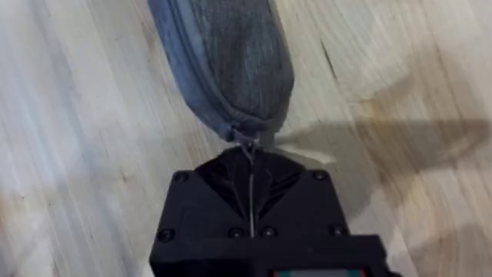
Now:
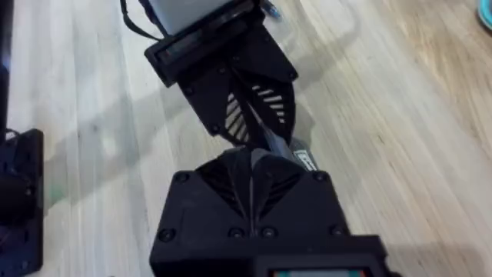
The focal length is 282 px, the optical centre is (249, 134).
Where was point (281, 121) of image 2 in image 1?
moved
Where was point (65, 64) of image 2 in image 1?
out of view
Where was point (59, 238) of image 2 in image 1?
out of view
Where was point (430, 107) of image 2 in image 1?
out of view
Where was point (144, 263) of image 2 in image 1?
[53, 50]
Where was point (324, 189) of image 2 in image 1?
on the gripper
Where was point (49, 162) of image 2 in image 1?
out of view
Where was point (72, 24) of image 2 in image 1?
out of view
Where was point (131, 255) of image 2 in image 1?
[39, 45]
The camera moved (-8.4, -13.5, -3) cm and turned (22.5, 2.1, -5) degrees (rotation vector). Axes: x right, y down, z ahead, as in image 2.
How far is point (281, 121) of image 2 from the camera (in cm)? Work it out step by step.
Match in image 1: it moved, so can't triangulate
Depth ≈ 24.1 cm
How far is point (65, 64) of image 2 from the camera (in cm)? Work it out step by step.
Match in image 1: out of view, so can't triangulate
Depth ≈ 46.5 cm
